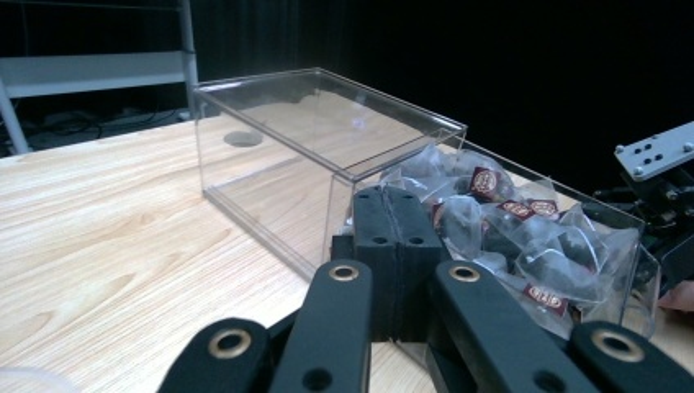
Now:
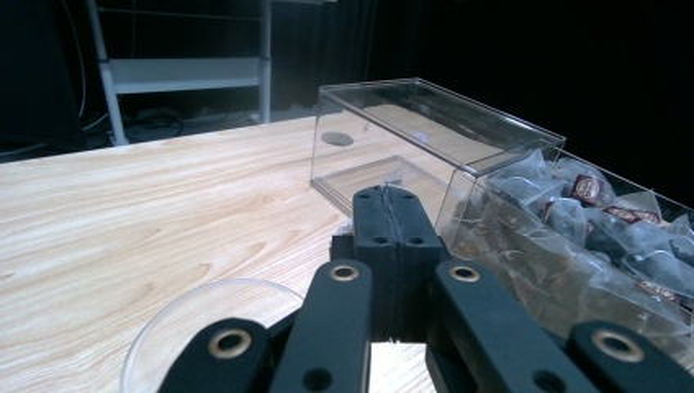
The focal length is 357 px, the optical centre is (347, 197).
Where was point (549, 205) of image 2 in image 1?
[437, 207]
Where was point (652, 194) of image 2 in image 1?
[549, 181]
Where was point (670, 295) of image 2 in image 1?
[557, 301]
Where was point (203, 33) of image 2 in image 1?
[114, 26]
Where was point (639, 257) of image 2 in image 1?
[529, 259]
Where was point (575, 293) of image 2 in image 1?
hidden
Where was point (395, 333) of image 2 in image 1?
on the gripper
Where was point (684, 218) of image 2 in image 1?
[579, 206]
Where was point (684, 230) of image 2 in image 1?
[579, 217]
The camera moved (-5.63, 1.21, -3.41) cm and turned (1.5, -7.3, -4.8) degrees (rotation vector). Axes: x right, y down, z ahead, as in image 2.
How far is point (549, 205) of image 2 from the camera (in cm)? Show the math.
Same point in image 1: (437, 207)
Lens distortion: small
With the camera's turn undone = (437, 207) rotated by (-1.5, 7.3, 4.8) degrees = (486, 227)
Parallax in x = 486 - 549 = -63 px
Pixels from centre = 486 - 347 = 139 px
Depth = (focal length * move right - pixels from centre * move ahead) / parallax = (357 * (-5.63) - 139 * (-3.41)) / (-63) = (-2009.91 - (-473.99)) / (-63) = -1535.92 / (-63) = 24.4 cm
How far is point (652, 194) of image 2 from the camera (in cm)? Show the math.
Same point in image 1: (549, 181)
Lens distortion: small
With the camera's turn undone = (549, 181) rotated by (-1.5, 7.3, 4.8) degrees = (614, 210)
Parallax in x = 614 - 652 = -38 px
Pixels from centre = 614 - 347 = 267 px
Depth = (focal length * move right - pixels from centre * move ahead) / parallax = (357 * (-5.63) - 267 * (-3.41)) / (-38) = (-2009.91 - (-910.47)) / (-38) = -1099.44 / (-38) = 28.9 cm
